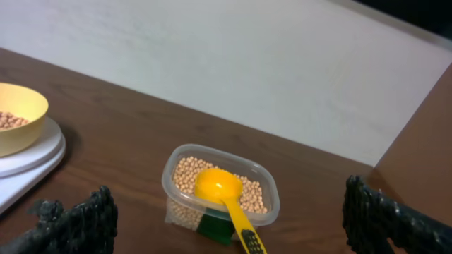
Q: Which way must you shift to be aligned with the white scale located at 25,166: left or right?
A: Left
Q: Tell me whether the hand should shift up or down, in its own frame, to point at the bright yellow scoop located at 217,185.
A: Down
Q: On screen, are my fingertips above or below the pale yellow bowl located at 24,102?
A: Below
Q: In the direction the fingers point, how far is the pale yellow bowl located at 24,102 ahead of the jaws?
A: 23.1 cm
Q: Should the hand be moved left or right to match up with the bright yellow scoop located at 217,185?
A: Left
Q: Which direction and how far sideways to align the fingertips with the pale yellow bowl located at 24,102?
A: Left: 28.4 cm
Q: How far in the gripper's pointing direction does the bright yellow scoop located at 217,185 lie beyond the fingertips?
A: 18.5 cm
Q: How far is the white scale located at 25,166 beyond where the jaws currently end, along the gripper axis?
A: 15.4 cm
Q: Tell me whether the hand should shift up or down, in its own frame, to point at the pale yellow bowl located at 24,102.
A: Down
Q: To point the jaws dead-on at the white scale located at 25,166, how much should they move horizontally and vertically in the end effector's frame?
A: Left: 23.9 cm, down: 8.6 cm
